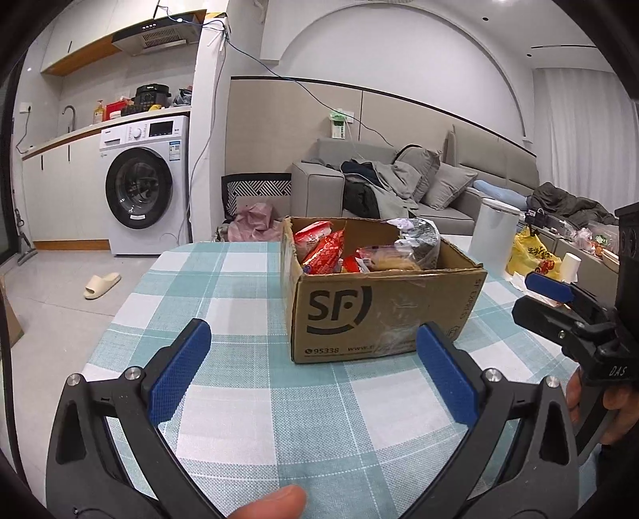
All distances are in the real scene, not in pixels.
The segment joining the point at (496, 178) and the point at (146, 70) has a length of 3.90 metres.
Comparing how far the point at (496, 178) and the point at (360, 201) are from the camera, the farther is the point at (496, 178).
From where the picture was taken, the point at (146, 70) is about 1.25 metres away.
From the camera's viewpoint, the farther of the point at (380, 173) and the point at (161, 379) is the point at (380, 173).
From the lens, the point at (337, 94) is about 1.79 metres away.
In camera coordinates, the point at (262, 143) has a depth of 1.91 metres.
